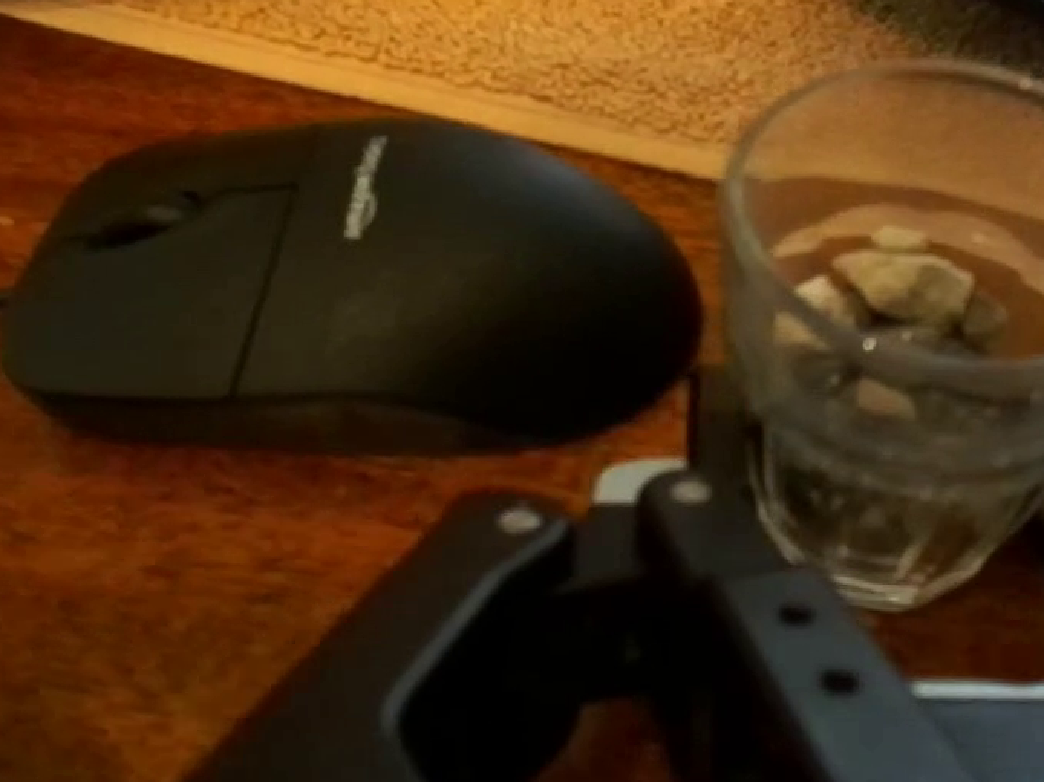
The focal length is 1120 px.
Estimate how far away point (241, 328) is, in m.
0.159
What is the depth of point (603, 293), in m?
0.171
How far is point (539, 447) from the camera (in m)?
0.174
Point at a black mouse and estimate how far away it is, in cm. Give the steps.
Location: (380, 285)
Edge pixels: (16, 286), (695, 286)
Size in pixels = 695 - 16 = 679 px
True size: about 10.5 cm
Depth = focal length * true size / size in pixels = 1120 * 10.5 / 679 = 17.3 cm
